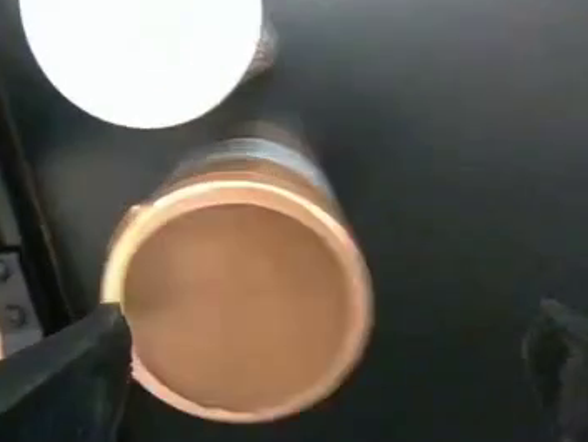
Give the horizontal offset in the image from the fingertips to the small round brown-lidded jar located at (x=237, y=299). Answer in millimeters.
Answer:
Left: 19 millimeters.
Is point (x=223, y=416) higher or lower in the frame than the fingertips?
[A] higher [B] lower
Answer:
B
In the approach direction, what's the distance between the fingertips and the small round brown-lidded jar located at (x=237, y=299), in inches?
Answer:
0.4 inches.
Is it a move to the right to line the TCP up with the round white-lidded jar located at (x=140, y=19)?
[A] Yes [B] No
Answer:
B
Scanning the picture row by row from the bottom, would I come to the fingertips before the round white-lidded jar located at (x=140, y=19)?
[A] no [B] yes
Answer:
B
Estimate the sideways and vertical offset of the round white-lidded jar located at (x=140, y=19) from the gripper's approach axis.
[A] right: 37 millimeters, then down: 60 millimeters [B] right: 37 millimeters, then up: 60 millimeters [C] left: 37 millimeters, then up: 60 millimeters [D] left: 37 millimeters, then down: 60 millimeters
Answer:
C
